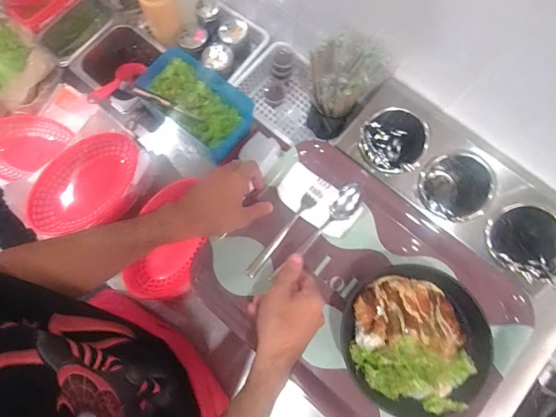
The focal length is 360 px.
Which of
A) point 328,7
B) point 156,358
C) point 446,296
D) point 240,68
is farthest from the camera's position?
point 240,68

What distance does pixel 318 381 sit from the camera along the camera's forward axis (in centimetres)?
50.5

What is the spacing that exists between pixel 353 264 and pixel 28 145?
0.693m

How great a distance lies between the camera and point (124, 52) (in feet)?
2.577

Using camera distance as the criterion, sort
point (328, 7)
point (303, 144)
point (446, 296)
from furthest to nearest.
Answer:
point (328, 7) → point (303, 144) → point (446, 296)

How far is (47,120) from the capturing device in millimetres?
707

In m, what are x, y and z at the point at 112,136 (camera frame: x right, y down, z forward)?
(-0.307, -0.133, 0.646)

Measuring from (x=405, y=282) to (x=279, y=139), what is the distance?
0.362 meters

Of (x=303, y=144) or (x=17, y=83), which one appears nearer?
(x=303, y=144)

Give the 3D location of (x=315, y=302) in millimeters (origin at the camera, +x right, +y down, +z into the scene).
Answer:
(44, 111, 427)

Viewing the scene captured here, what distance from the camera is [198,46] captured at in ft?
2.391

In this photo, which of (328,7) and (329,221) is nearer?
(329,221)

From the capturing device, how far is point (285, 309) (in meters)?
0.419

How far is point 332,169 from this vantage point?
1.865 ft

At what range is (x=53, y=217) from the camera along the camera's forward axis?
63.3 centimetres

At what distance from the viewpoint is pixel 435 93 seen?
59.4cm

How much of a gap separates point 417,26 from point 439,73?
81 millimetres

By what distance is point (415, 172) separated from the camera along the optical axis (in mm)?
590

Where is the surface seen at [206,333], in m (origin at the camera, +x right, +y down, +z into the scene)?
(-0.136, 0.235, 0.666)

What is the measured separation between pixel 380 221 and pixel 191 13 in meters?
0.570

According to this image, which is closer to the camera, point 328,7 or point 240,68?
point 328,7

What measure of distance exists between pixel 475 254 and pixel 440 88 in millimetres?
265

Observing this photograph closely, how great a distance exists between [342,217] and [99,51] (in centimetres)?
65.0
